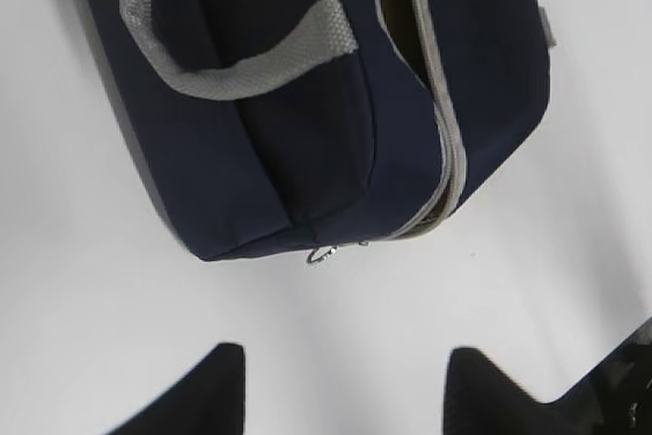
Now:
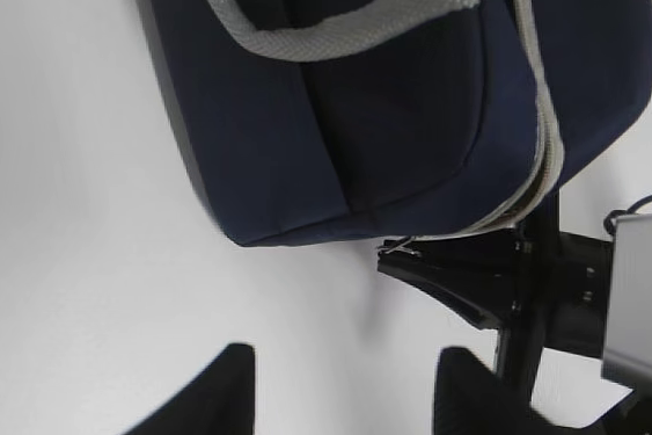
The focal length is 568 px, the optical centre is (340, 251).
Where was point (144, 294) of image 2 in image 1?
[115, 312]
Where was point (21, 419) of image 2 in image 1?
out of view
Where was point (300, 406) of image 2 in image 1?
[273, 404]
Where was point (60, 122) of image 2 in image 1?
[24, 161]
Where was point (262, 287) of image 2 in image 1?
[227, 296]
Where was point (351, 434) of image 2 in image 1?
[324, 426]
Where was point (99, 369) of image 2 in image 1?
[78, 385]
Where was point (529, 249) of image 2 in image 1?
moved
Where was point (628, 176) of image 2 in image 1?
[576, 161]
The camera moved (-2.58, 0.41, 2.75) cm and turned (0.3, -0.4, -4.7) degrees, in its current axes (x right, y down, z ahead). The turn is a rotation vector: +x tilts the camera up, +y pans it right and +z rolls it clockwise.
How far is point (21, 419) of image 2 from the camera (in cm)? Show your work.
In image 1: out of view, so can't triangulate
Estimated depth ≈ 28.1 cm
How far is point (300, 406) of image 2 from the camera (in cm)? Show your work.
In image 1: (273, 404)
Lens distortion: small
Corrected for the turn = (273, 404) rotated by (-0.3, 0.4, 4.7) degrees = (264, 401)
Shift in x = 264 - 300 = -36 px
Pixels from centre = 264 - 340 = -76 px
Depth = (focal length × move right - pixels from centre × move ahead) / shift = (568 × (-2.58) - (-76) × 2.75) / (-36) = (-1465.44 - (-209)) / (-36) = -1256.44 / (-36) = 34.9 cm
